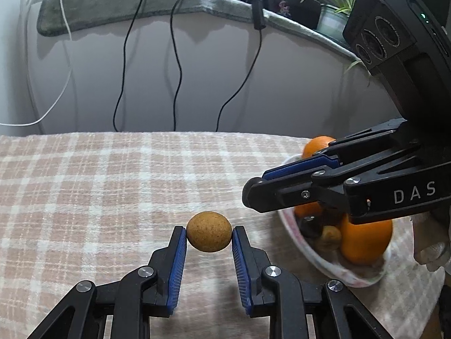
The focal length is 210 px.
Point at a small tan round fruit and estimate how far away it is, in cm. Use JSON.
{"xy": [208, 229], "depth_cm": 11.3}
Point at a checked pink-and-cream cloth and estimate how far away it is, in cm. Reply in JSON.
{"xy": [53, 212], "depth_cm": 15.2}
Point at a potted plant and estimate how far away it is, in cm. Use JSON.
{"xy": [326, 28], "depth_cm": 40.9}
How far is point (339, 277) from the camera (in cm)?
14.2
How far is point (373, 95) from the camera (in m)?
0.516
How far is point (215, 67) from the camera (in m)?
0.384
